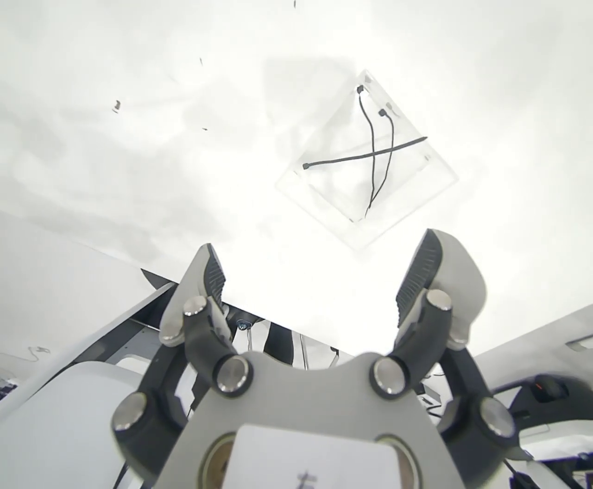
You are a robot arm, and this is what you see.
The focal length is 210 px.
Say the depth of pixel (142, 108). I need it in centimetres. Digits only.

17.5

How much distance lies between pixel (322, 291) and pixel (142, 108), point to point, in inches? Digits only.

10.3

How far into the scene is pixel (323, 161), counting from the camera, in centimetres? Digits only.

18.1

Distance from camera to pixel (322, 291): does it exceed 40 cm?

Nope

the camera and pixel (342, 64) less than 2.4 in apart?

Nope

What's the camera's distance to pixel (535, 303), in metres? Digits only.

0.238

